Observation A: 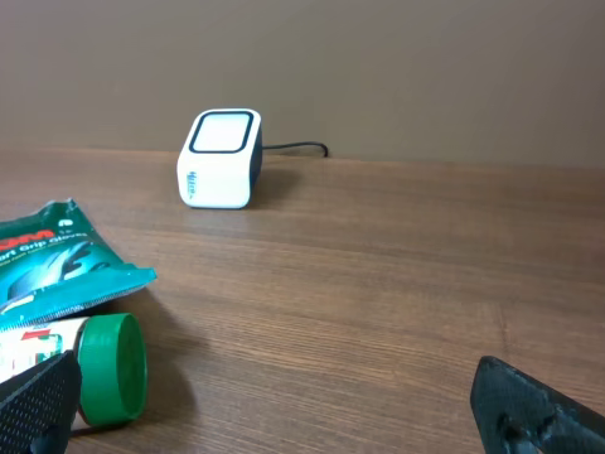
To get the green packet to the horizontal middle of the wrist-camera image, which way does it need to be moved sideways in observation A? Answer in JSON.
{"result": "right"}

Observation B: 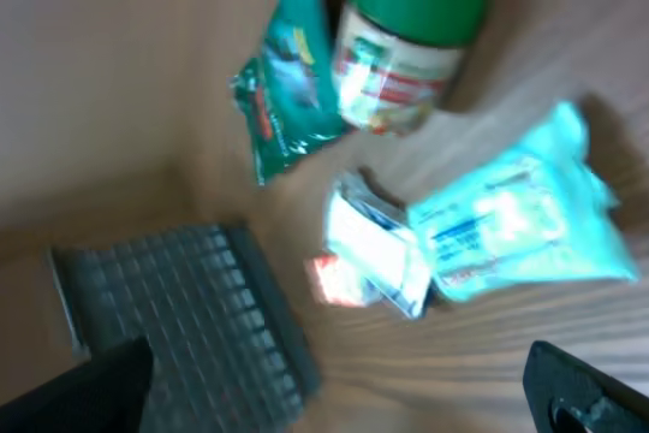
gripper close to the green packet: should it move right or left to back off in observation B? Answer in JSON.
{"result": "left"}

